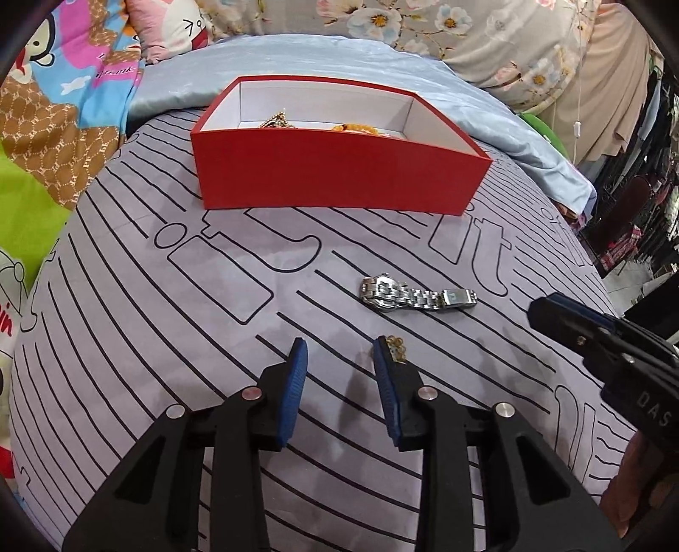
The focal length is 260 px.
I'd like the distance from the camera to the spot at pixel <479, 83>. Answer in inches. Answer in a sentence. In this image, the depth of the spot at pixel <479, 83> is roughly 33.4 inches.
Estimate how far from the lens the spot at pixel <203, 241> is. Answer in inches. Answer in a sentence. From the lens, the spot at pixel <203, 241> is about 6.4 inches away.
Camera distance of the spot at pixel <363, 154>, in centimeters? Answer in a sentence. From where the picture was taken, the spot at pixel <363, 154> is about 16.2 centimeters away.
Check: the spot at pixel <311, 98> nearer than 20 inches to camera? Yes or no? yes
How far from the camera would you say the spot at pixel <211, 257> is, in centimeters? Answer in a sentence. The depth of the spot at pixel <211, 257> is 15.5 centimeters.
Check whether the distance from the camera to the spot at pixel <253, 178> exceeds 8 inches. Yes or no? no
